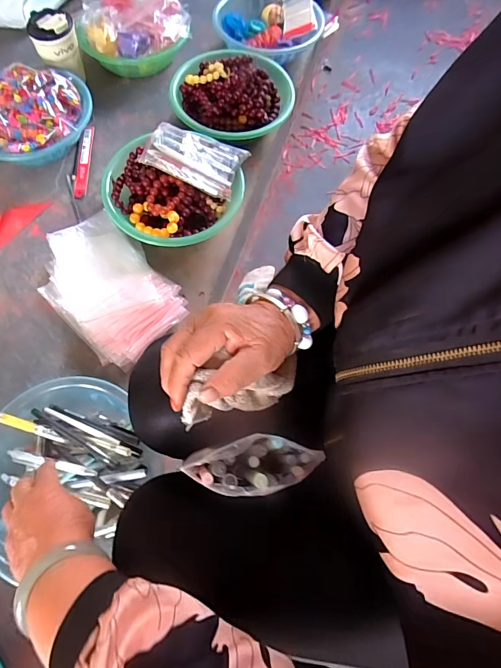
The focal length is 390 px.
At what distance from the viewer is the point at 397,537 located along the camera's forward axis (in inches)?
9.21

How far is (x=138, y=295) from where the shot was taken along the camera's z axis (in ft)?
1.930

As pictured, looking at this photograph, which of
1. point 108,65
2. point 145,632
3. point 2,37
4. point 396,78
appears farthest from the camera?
point 396,78

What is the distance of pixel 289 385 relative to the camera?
13.95 inches

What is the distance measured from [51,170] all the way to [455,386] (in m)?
0.760

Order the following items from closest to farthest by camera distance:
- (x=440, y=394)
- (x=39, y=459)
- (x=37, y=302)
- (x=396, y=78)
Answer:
(x=440, y=394) → (x=39, y=459) → (x=37, y=302) → (x=396, y=78)

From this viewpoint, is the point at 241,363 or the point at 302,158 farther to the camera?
the point at 302,158

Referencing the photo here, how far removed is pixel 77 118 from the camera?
2.206 feet

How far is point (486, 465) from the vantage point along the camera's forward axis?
209mm

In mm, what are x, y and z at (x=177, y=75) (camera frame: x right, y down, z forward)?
(-148, -508, 700)

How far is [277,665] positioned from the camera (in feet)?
0.861

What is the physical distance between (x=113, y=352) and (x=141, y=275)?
132 millimetres

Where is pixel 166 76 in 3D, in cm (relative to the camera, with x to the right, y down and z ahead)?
(-19.2, -57.6, 79.3)

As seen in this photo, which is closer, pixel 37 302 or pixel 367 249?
pixel 367 249

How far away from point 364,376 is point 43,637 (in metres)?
0.295

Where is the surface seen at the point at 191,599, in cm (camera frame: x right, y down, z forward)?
(-4.7, 18.2, 29.4)

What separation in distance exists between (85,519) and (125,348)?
10.42 inches

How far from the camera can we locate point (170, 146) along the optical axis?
608mm

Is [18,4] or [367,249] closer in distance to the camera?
[367,249]

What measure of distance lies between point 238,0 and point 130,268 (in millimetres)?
725

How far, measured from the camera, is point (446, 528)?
219mm

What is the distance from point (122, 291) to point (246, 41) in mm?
634

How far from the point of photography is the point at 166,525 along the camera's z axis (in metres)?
0.372
